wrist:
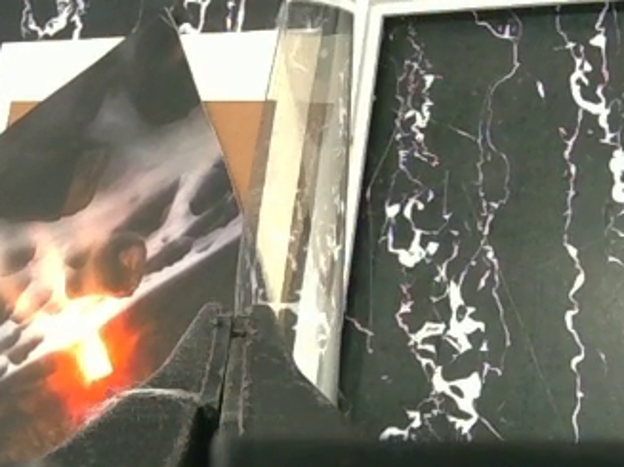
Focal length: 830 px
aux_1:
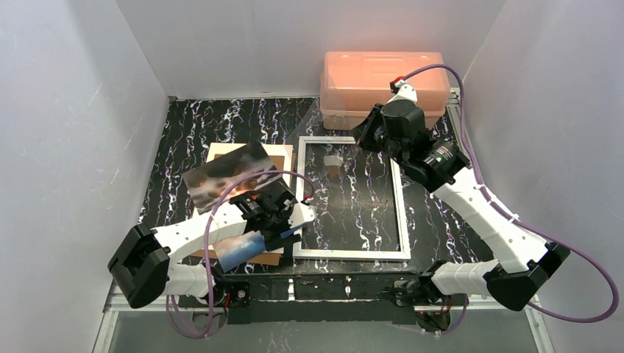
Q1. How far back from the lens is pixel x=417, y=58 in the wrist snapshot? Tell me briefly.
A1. Around 50.7 cm.

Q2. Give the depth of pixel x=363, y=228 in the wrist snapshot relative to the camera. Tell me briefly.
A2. Depth: 50.4 cm.

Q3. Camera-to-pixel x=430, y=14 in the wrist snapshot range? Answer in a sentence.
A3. It's 50.7 cm away.

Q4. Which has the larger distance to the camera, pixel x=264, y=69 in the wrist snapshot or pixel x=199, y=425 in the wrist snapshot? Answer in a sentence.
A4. My answer is pixel x=264, y=69 in the wrist snapshot.

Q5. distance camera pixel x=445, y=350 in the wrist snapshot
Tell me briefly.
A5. Depth: 46.8 cm.

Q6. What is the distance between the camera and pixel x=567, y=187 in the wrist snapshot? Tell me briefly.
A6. About 45.3 cm from the camera.

